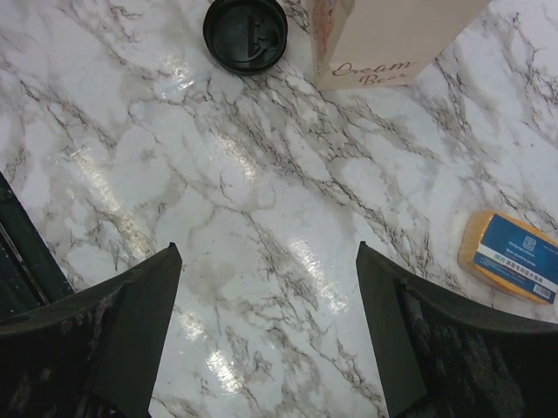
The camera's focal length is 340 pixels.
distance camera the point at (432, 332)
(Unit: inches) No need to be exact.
It's 3 in away.
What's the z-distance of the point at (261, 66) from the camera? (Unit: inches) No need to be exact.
Roughly 15 in from the viewpoint.
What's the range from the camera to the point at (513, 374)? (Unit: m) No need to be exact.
About 0.05 m from the camera.
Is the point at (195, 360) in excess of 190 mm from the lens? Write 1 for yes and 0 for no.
1
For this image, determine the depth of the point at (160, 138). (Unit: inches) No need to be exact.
I'd say 15 in.
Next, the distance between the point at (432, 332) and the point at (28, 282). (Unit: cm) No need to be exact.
Around 42 cm, point to point.
